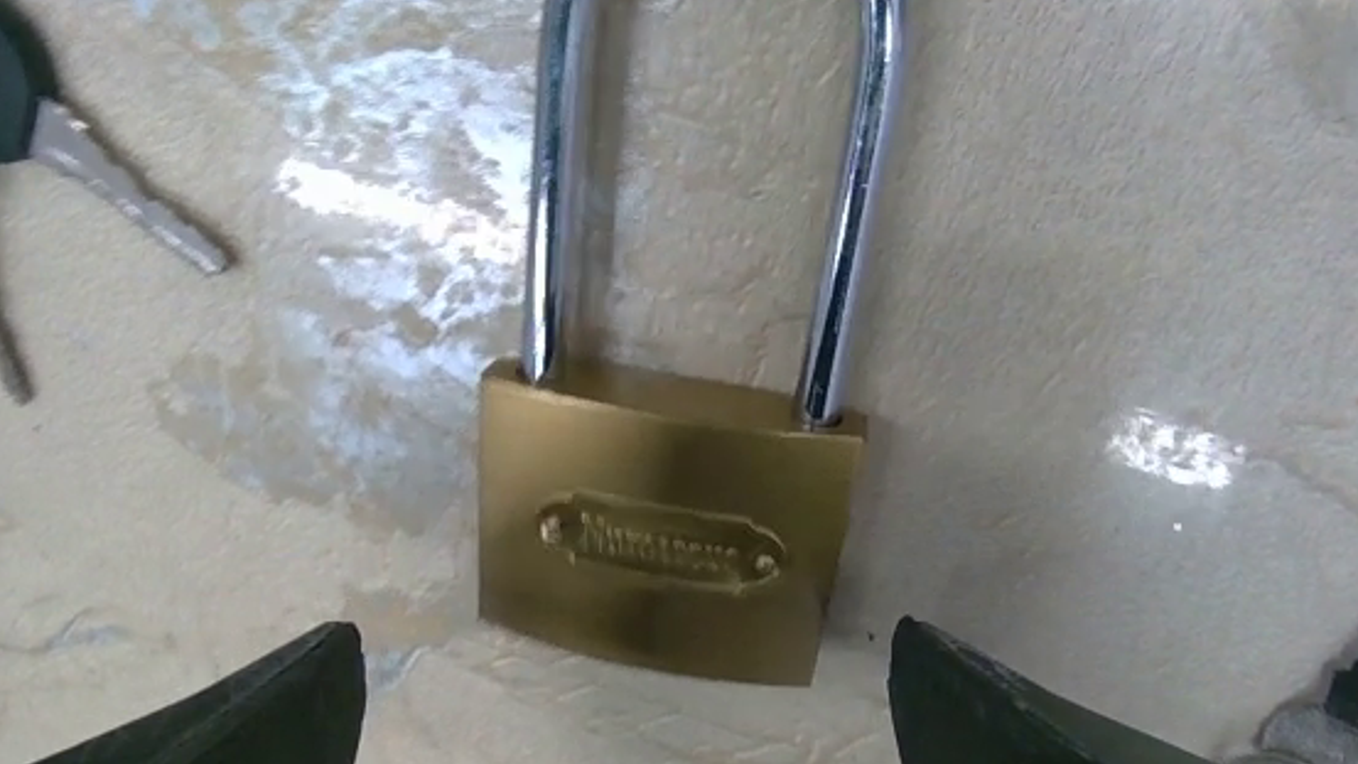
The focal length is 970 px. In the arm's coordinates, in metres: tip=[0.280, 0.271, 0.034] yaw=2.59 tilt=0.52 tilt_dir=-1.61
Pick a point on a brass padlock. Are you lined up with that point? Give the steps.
Brass padlock: pixel (659, 512)
Spot straight below the gripper: (632, 629)
Offset right in the image ≈ 0.005 m
Offset up in the image ≈ 0.021 m
Image right, in the arm's axes = (cos(yaw), sin(yaw)) = (cos(2.59), sin(2.59)) = (-0.852, 0.524)
Image up, in the arm's axes = (-sin(yaw), cos(yaw)) = (-0.524, -0.852)
Move = offset right × image right + offset up × image up = 0.005 × (-0.852, 0.524) + 0.021 × (-0.524, -0.852) = (-0.015, -0.015) m
Goal = tip + move = (0.280, 0.271) + (-0.015, -0.015) = (0.265, 0.256) m
Distance to move = √((-0.015)² + (-0.015)²) = 0.021 m
Lined up (within 0.02 m)? 0.021 ≥ 0.02, so no
